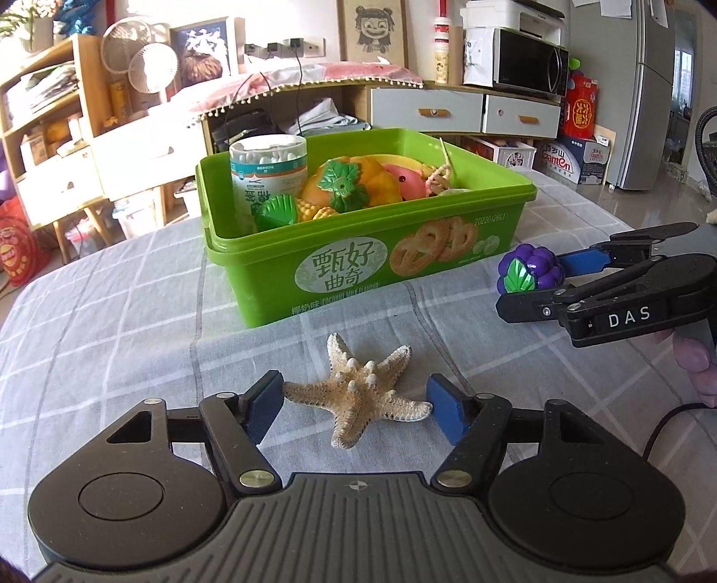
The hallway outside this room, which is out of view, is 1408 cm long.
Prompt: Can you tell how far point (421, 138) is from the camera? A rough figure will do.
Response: 0.35 metres.

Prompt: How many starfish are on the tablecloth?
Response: There is one starfish.

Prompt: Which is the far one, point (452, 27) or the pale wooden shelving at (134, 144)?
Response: Point (452, 27).

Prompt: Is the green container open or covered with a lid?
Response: It is open, with its contents showing.

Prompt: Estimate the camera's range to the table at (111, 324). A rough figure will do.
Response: 0.22 metres.

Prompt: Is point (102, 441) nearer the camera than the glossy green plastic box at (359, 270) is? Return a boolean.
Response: True

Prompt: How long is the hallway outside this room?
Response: 1408 cm

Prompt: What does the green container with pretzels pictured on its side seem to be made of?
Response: It seems to be made of plastic.

